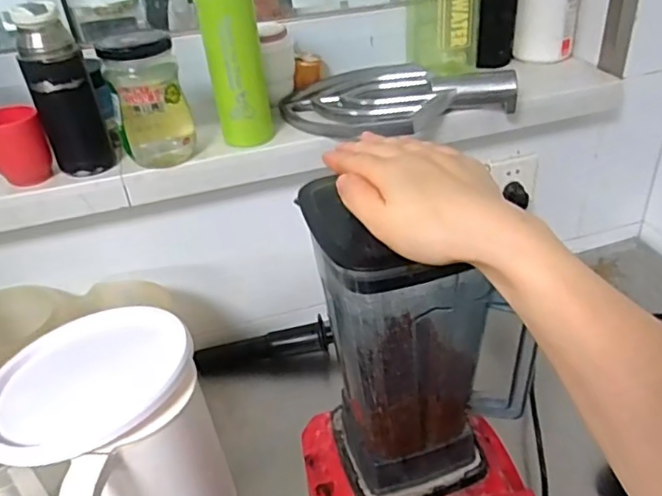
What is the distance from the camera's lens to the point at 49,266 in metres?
0.906

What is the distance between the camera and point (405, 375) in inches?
17.43

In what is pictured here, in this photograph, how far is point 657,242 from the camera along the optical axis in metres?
1.088

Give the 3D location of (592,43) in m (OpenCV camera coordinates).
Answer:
(0.431, -0.336, 0.936)

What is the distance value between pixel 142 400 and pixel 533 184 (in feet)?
2.333

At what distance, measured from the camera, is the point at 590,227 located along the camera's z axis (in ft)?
3.579

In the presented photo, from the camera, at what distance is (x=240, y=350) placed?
0.946m

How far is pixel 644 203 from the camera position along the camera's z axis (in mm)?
1111

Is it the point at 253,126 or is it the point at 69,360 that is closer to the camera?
the point at 69,360

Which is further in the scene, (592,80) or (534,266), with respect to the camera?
(592,80)

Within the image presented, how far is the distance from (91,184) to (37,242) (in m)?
0.214

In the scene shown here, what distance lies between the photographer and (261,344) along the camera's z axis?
3.090 feet

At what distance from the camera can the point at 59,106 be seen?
2.330 ft

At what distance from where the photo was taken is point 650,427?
0.269 metres

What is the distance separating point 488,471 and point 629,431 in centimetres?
29.3

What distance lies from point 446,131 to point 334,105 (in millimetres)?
179

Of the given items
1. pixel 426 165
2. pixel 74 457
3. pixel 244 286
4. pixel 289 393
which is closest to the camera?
pixel 426 165

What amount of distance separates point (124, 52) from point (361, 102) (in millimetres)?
323

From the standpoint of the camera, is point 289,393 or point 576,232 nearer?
point 289,393

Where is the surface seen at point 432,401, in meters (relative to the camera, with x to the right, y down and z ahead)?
(0.085, 0.128, 0.474)

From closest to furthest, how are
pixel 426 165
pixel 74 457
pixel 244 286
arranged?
pixel 426 165
pixel 74 457
pixel 244 286

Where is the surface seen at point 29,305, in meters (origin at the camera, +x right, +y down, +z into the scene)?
(-0.411, 0.081, 0.825)

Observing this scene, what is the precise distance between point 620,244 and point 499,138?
376 mm
